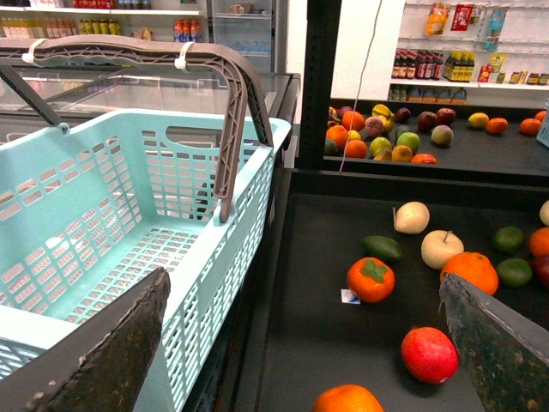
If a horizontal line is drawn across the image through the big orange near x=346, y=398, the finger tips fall above it.
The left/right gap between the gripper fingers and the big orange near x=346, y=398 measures 7.8 cm right.
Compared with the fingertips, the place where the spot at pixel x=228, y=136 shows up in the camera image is higher.
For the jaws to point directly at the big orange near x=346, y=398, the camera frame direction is down.
